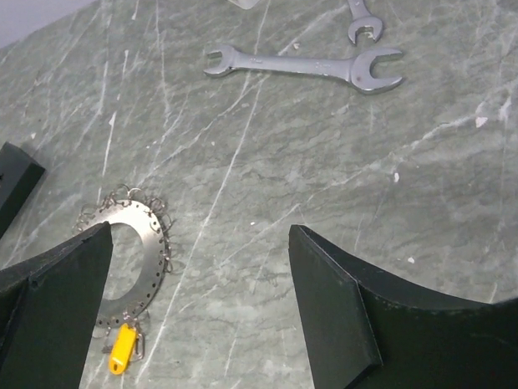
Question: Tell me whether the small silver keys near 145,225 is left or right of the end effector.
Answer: Left.

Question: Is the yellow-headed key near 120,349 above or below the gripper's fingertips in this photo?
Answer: Below.

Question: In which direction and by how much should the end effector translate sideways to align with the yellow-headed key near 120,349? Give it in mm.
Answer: Left by 86 mm.

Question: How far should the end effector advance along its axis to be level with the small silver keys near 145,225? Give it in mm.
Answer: 143 mm.

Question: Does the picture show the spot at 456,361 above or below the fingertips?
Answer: Below.

